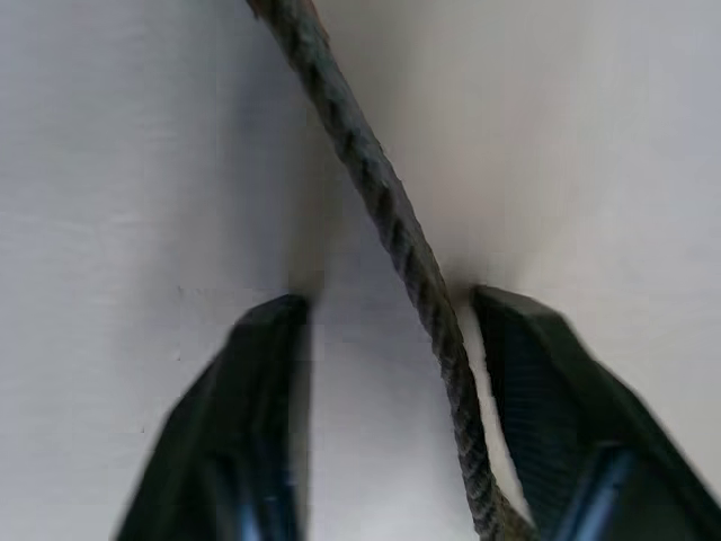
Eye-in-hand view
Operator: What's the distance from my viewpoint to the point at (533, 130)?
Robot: 3.3in
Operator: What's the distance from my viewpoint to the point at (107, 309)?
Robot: 3.6in
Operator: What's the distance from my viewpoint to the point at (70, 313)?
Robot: 3.6in
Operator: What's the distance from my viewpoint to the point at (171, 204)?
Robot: 3.3in
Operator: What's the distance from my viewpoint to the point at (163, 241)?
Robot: 3.4in
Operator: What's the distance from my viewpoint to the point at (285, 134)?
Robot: 3.1in
